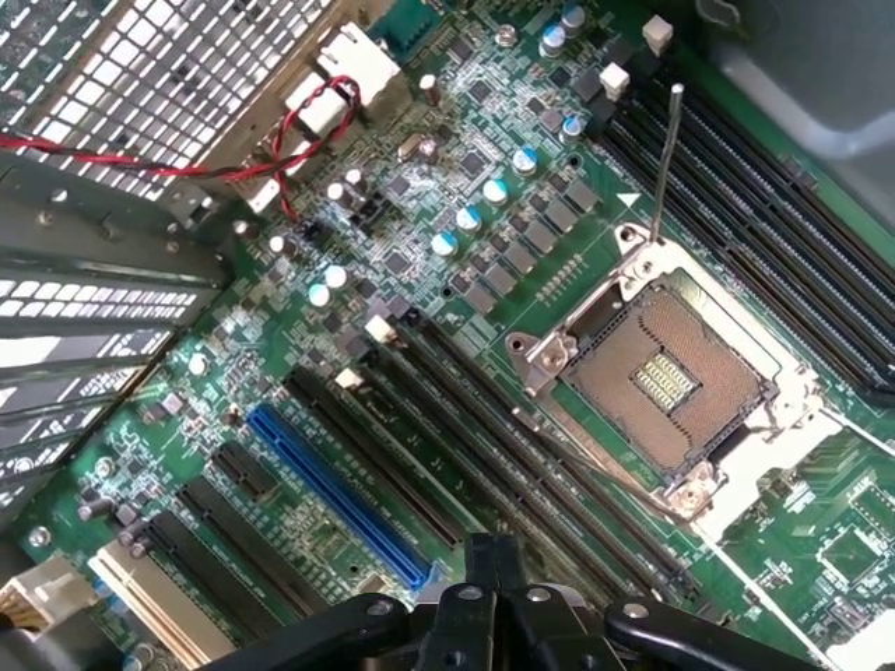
Camera distance of the green motherboard at [800, 572]? (Unit: metres) No need to be exact. Leave out the unit.
0.20
Is the square processor socket at [657, 373]'s width under 0.1 metres? Return a boolean.
true
Work out whether the perforated metal grille at [141, 77] or the square processor socket at [657, 373] is the more distant one.
square processor socket
